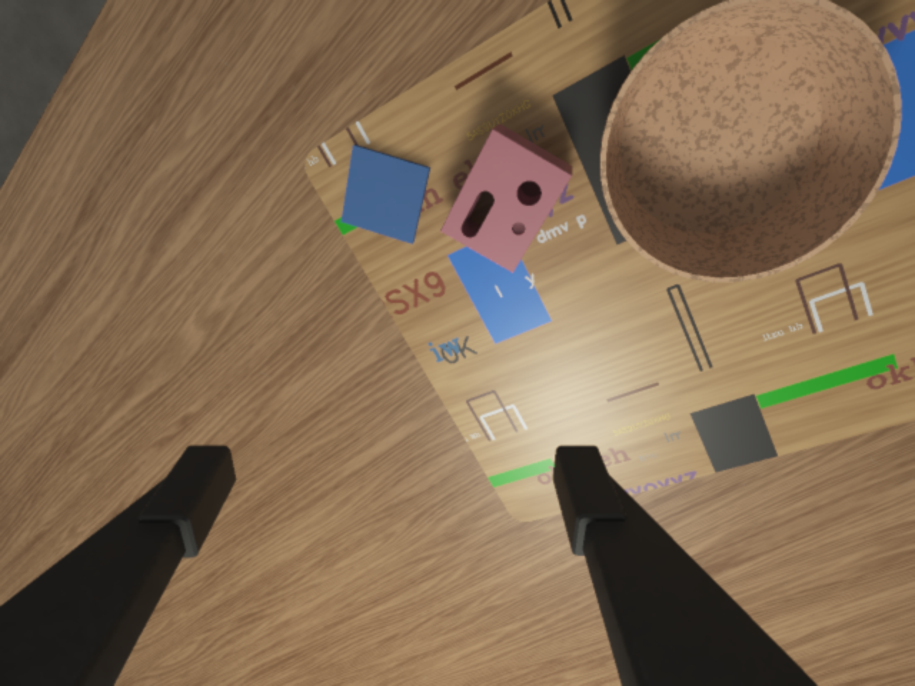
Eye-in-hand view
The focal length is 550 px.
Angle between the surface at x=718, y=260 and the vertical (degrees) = 10
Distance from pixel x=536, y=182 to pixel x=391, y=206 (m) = 0.120
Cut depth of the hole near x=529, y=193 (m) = 0.032
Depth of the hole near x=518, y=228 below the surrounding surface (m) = 0.005
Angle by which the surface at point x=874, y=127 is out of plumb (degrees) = 7
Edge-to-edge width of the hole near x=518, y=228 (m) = 0.009
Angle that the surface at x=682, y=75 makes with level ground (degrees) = 0
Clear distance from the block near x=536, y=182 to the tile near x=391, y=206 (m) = 0.024
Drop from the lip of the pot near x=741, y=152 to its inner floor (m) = 0.062
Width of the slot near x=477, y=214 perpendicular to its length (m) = 0.012
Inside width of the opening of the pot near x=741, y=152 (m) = 0.148
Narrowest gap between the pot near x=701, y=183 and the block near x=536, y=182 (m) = 0.019
